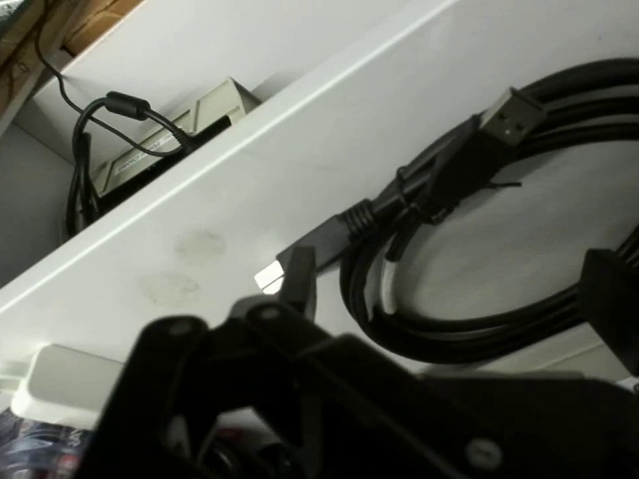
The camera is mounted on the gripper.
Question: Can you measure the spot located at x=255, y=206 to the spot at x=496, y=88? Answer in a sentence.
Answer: The distance separating the spot located at x=255, y=206 and the spot at x=496, y=88 is roughly 9.0 centimeters.

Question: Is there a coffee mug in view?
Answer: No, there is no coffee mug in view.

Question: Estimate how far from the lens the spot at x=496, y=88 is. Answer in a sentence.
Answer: From the viewpoint of this photo, the spot at x=496, y=88 is 15.1 centimeters away.

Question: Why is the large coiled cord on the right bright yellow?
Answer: It's actually black.

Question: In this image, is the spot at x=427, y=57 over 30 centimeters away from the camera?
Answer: No

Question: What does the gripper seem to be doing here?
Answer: Reaching for a cable's plug

